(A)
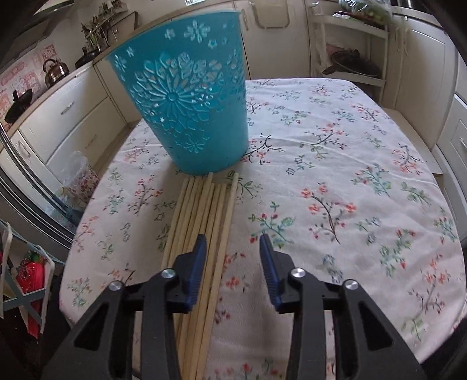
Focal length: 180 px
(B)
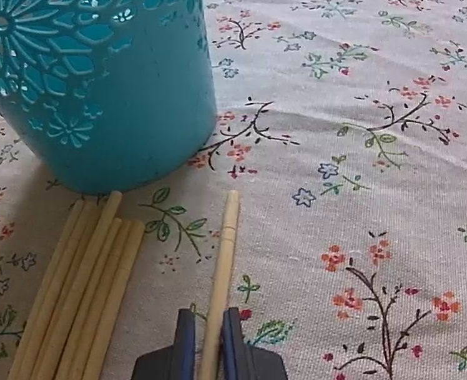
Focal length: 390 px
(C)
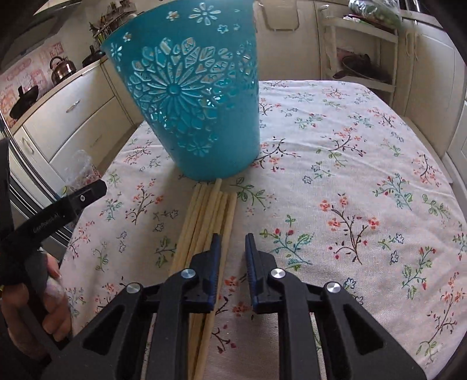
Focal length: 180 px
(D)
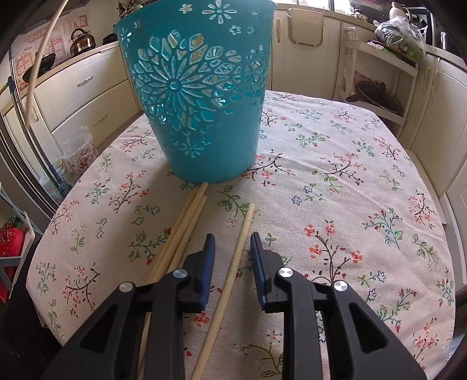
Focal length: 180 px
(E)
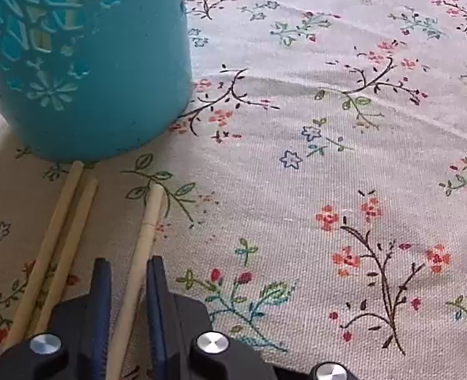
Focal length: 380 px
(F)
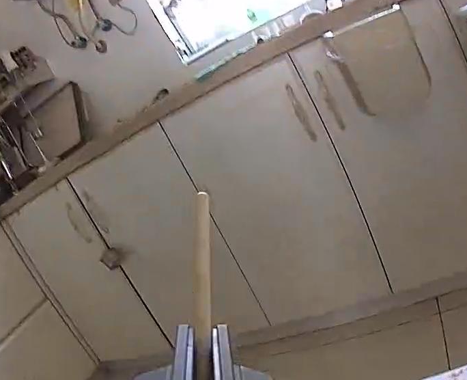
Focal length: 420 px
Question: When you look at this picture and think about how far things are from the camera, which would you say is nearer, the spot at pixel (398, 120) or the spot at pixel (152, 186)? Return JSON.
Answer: {"answer": "spot at pixel (398, 120)"}

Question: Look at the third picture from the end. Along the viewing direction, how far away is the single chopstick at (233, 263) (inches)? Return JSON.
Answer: {"answer_in": 4.7}

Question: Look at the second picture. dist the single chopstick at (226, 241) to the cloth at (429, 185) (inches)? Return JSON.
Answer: {"answer_in": 3.5}

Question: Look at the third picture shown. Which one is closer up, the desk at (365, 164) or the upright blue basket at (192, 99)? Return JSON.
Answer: {"answer": "upright blue basket"}

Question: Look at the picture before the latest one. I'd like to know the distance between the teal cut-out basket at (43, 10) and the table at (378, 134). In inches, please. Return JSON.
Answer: {"answer_in": 5.7}

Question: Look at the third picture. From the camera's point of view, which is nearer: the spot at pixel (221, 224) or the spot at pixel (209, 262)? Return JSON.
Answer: {"answer": "spot at pixel (209, 262)"}

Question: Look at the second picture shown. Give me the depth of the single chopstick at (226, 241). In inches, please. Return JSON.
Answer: {"answer_in": 5.8}

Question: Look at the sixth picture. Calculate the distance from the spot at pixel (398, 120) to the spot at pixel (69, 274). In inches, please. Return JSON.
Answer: {"answer_in": 44.0}

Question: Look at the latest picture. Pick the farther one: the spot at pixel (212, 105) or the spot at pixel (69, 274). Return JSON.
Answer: {"answer": "spot at pixel (69, 274)"}

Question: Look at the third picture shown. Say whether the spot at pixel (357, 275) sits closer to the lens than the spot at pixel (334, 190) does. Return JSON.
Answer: {"answer": true}

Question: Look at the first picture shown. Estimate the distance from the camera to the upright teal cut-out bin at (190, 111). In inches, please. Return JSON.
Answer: {"answer_in": 5.2}

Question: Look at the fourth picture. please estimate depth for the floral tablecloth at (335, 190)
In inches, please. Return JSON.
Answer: {"answer_in": 6.2}

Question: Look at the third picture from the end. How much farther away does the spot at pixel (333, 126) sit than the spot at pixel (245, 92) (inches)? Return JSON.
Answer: {"answer_in": 4.9}

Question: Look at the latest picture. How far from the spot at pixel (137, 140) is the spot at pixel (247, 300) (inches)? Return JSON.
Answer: {"answer_in": 21.4}

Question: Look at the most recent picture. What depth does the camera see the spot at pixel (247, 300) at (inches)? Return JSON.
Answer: {"answer_in": 46.5}

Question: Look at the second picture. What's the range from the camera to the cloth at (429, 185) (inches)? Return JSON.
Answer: {"answer_in": 5.9}

